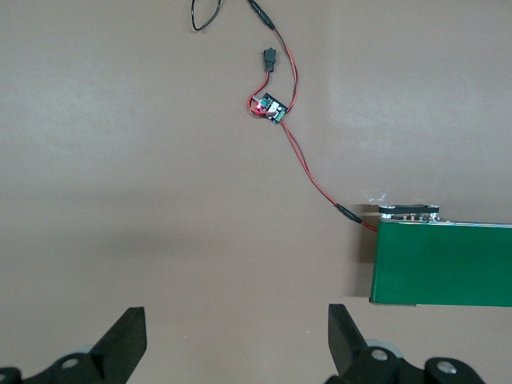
side-to-side offset of the small circuit board located at (267, 104) from fingertips
Options: right: 2.6 centimeters | left: 2.6 centimeters
right: 2.6 centimeters

How far is the small circuit board located at (267, 104) from where the picture was taken?
Options: 233.8 centimeters | 26.9 centimeters | 55.3 centimeters | 113.7 centimeters
55.3 centimeters

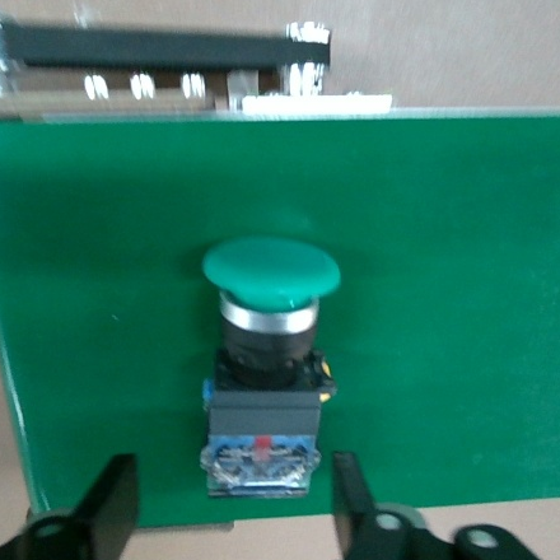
side-to-side offset of the green-capped button located at (271, 274) from fingertips
In cm, please.
right: 1.2 centimeters

How far is the green-capped button located at (271, 274) from where the picture was taken?
Options: 7.1 centimeters | 14.2 centimeters
14.2 centimeters

